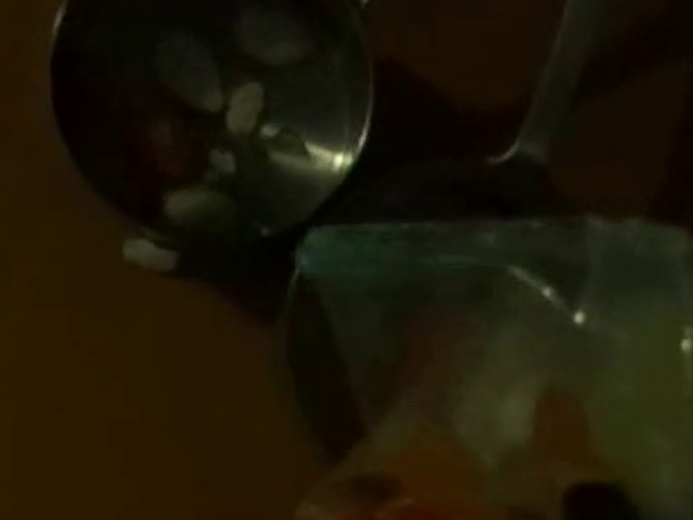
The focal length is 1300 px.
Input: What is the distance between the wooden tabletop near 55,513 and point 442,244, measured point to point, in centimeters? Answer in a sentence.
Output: The distance from the wooden tabletop near 55,513 to point 442,244 is 13.1 cm.
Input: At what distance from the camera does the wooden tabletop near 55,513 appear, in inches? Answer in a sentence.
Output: The wooden tabletop near 55,513 appears at a camera distance of 10.6 in.
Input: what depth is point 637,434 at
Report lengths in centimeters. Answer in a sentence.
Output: The camera sees point 637,434 at a depth of 16.2 cm.
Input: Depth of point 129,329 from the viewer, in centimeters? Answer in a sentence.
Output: Point 129,329 appears at a camera distance of 27.6 cm.
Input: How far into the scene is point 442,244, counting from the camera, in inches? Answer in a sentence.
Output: Point 442,244 appears at a camera distance of 7.0 in.
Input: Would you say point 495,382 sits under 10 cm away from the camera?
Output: No
